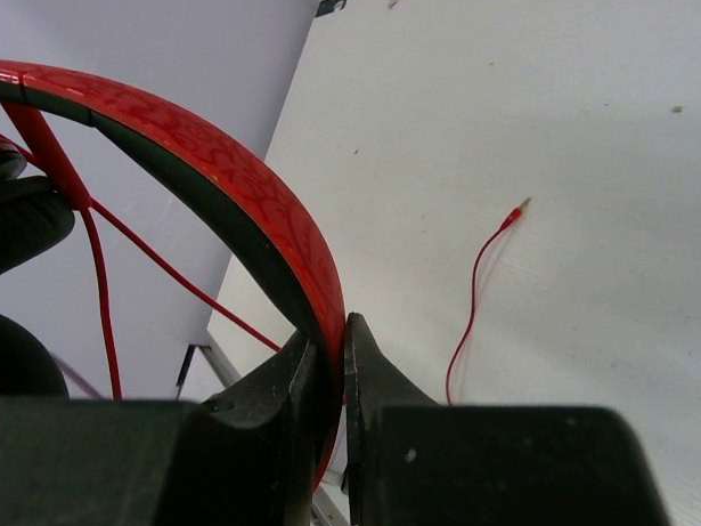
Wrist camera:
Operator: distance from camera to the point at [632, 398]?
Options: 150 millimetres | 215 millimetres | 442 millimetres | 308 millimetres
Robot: 308 millimetres
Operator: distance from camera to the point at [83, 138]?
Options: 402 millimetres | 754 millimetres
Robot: 754 millimetres
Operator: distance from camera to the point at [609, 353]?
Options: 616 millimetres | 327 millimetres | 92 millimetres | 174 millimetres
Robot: 327 millimetres
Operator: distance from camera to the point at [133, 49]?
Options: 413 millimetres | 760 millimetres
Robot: 760 millimetres
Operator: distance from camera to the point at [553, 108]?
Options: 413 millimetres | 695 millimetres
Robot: 413 millimetres
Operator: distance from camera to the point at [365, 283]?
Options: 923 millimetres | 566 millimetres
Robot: 566 millimetres
